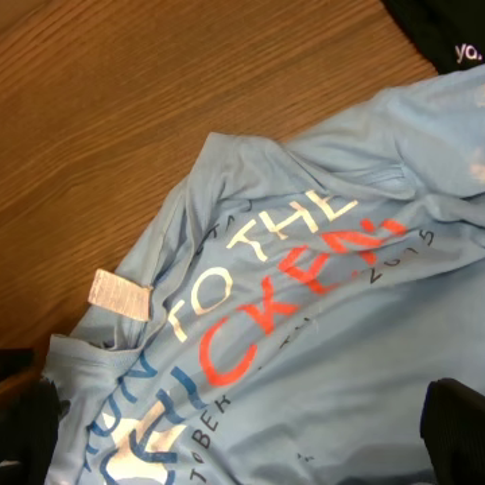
Tell me the move, in the camera's own directions (left/right, up/down, forward/back), that brings the light blue T-shirt near (373, 257) to where the white tag near (119, 295) is.
[A] right: 18 cm / down: 3 cm / forward: 2 cm
[B] right: 18 cm / up: 3 cm / forward: 2 cm
[C] left: 18 cm / down: 3 cm / forward: 2 cm
[D] left: 18 cm / up: 3 cm / forward: 2 cm
[C] left: 18 cm / down: 3 cm / forward: 2 cm

Considering only width, is the white tag narrow enough to pass between fingers opened to 6 cm?
[A] Yes
[B] No
[A] Yes

